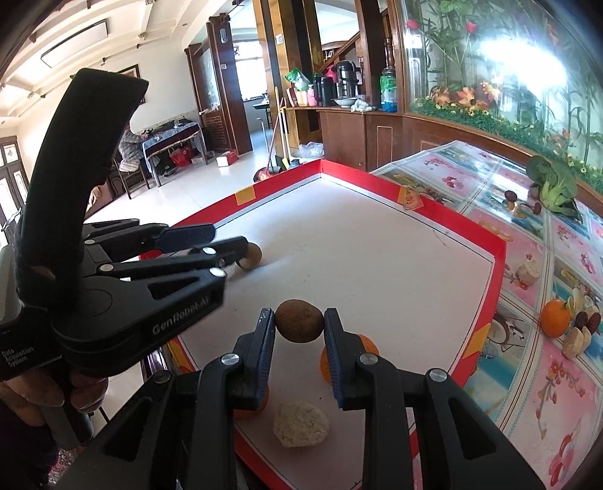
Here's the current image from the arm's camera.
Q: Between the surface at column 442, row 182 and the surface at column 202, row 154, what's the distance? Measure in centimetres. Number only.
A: 367
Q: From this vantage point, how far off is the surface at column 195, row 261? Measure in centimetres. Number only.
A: 11
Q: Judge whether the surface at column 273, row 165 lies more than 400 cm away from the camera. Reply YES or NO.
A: NO
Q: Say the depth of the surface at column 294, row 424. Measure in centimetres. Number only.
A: 8
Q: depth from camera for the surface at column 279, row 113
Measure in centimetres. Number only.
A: 175
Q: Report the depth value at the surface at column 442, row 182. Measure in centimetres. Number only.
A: 31
